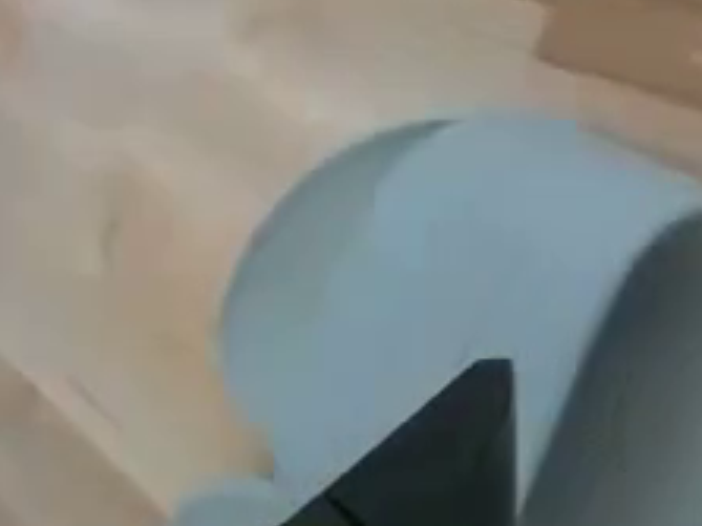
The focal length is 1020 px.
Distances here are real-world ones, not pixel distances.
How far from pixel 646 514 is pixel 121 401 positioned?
196 mm

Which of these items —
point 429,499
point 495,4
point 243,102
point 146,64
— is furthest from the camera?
point 146,64

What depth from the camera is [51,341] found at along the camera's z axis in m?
0.386

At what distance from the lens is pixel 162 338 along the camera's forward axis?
342mm

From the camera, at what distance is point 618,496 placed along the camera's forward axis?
21.2 centimetres

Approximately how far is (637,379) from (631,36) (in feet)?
0.255

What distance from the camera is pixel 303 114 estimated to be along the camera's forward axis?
30.4 cm

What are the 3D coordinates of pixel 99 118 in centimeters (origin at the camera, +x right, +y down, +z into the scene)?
(-8.4, -5.0, 37.9)

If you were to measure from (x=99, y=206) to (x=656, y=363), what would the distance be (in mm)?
225

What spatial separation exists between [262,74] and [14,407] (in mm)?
163

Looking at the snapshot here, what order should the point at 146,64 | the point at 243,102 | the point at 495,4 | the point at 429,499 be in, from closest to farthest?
1. the point at 429,499
2. the point at 495,4
3. the point at 243,102
4. the point at 146,64

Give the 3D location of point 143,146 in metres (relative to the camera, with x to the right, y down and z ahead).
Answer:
(-0.066, -0.039, 0.359)

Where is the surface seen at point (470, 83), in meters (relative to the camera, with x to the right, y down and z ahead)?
(0.030, -0.045, 0.259)

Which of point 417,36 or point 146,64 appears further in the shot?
point 146,64

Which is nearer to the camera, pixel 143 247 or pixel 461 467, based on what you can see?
pixel 461 467

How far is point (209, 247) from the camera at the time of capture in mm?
328

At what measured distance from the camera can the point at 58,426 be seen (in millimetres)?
378

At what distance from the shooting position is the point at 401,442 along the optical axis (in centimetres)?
8.7

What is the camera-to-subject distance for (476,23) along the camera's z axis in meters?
0.259

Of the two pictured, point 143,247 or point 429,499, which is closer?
point 429,499

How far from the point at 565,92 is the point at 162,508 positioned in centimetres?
18.3

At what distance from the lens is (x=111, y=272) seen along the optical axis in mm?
364
